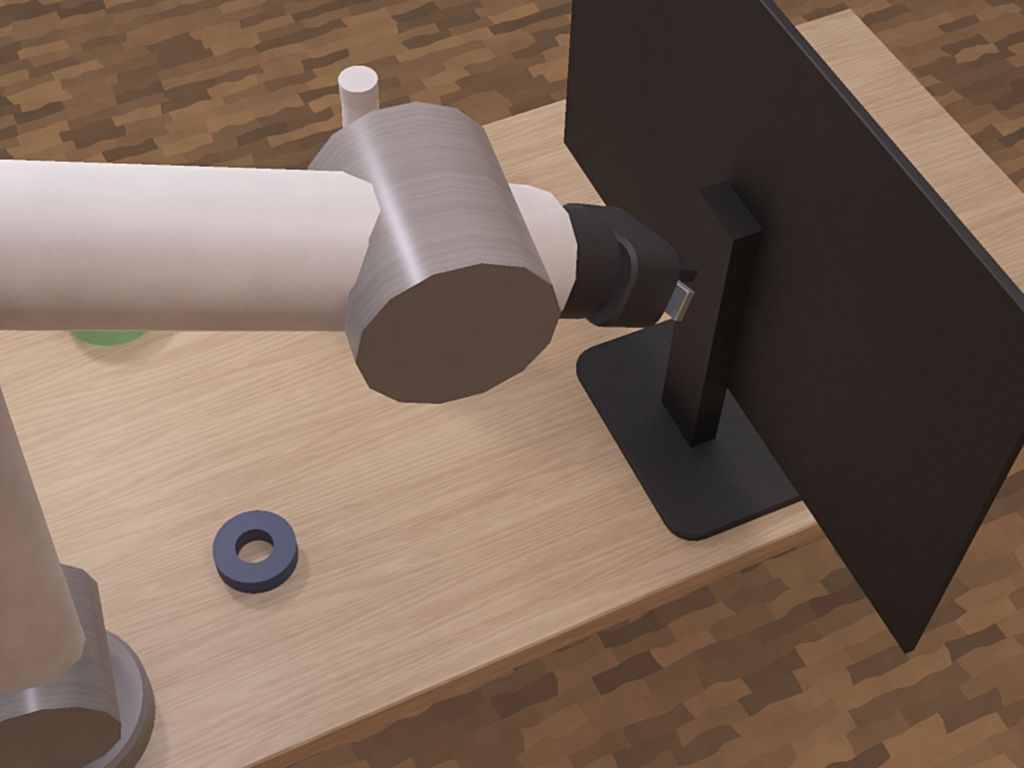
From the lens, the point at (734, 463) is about 1.3 m away.
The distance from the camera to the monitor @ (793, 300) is 1.1 m.
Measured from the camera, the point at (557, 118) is 1.5 m away.
